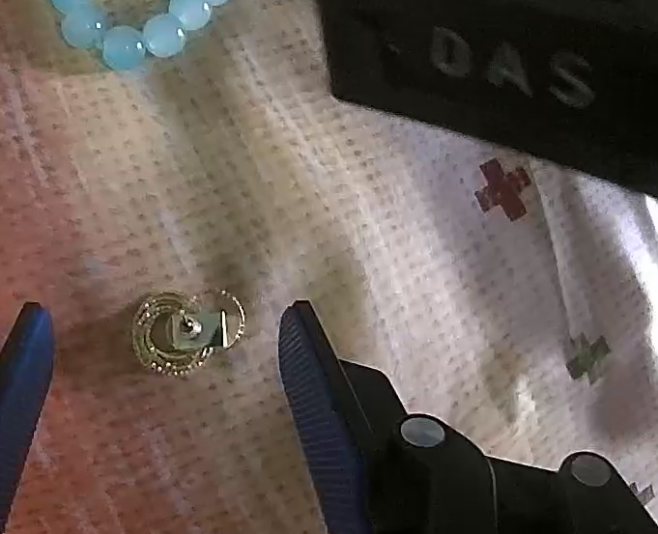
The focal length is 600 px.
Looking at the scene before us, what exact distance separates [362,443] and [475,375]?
3.34 inches

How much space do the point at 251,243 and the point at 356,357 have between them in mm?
39

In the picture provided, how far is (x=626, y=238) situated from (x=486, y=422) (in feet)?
0.267

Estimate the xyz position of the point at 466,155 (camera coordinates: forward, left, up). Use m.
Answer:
(0.173, -0.042, 0.031)

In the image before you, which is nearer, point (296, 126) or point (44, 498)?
point (44, 498)

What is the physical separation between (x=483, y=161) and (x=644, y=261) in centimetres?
7.5

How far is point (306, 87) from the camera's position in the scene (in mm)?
157

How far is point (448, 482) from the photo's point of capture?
3.08 inches

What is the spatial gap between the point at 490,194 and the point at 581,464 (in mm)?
104

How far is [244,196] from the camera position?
0.481 ft

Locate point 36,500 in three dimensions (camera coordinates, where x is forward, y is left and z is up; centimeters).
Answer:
(12.0, 6.4, -5.8)

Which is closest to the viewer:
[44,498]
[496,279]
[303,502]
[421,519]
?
[421,519]

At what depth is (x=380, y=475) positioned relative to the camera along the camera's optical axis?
0.082m

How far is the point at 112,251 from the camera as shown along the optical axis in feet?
0.436

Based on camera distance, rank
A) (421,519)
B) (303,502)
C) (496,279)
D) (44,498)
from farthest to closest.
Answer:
(496,279)
(303,502)
(44,498)
(421,519)

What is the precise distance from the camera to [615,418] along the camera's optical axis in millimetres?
174

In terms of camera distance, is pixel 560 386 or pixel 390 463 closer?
pixel 390 463

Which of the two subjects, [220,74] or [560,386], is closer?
[220,74]

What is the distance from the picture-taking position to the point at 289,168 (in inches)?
5.97

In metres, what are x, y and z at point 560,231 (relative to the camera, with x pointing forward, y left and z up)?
(0.180, -0.075, 0.009)

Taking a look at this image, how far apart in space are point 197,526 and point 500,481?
80 millimetres

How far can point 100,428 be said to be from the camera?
0.128 meters

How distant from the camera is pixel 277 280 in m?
0.147
